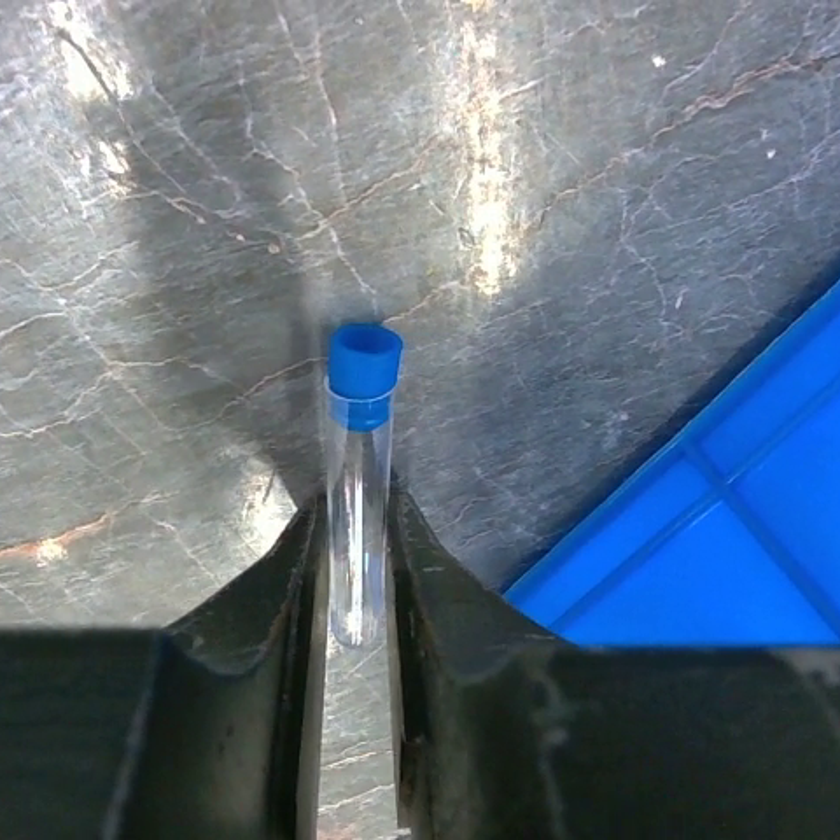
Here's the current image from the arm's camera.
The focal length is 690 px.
> Which side should I shove the blue divided tray at (765, 532) from, right or left, so it slides out of the frame across the more distant side edge?
Right
> Suppose the lens faces south horizontally: is the blue divided tray at (765, 532) more to the west or east of the image centre?
West
